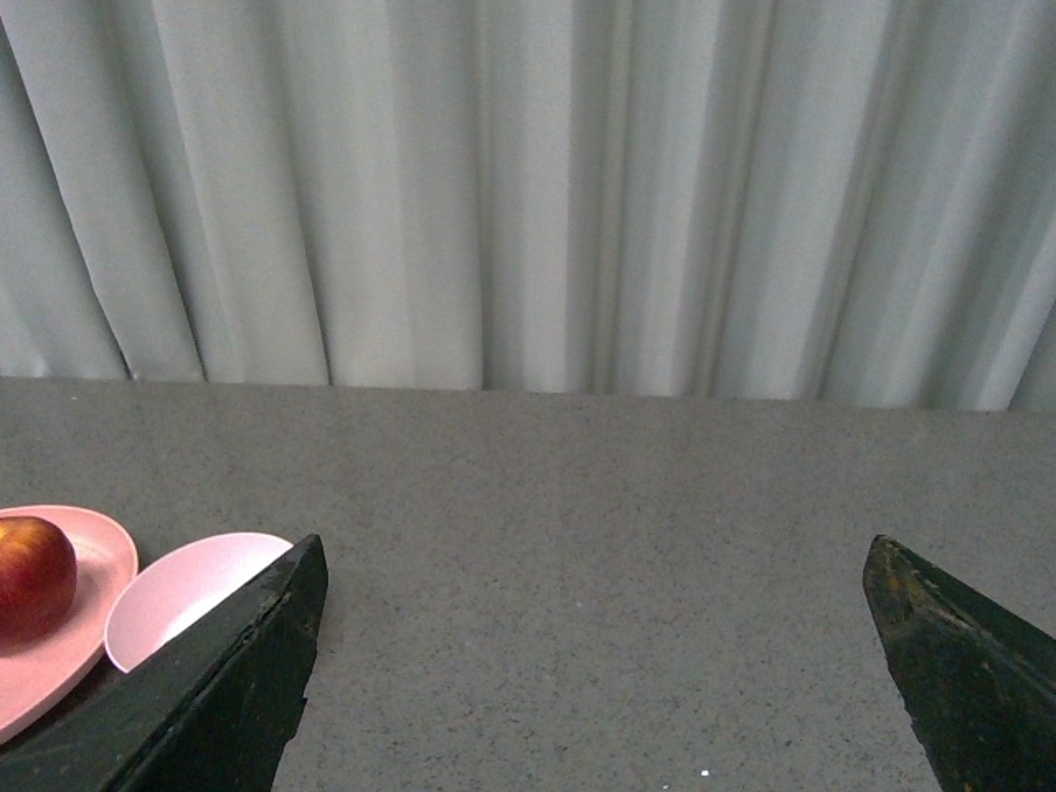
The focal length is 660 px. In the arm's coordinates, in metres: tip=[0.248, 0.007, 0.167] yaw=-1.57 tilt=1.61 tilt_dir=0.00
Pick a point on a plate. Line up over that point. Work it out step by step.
Plate: at (185, 584)
Spot straight below the gripper: below the image
Offset right in the image: about -0.247 m
Offset up in the image: about 0.257 m
Image right, in the arm's axes = (cos(yaw), sin(yaw)) = (cos(-1.57), sin(-1.57)) = (0.001, -1.000)
Image up, in the arm's axes = (-sin(yaw), cos(yaw)) = (1.000, 0.001)
Move = offset right * image right + offset up * image up = -0.247 * (0.001, -1.000) + 0.257 * (1.000, 0.001) = (0.257, 0.247) m
Goal = tip + move = (0.248, 0.007) + (0.257, 0.247) = (0.505, 0.254) m
Length of the move = sqrt(0.257^2 + 0.247^2) = 0.356 m
Lined up before the move (within 0.02 m)? 0.356 >= 0.02, so no
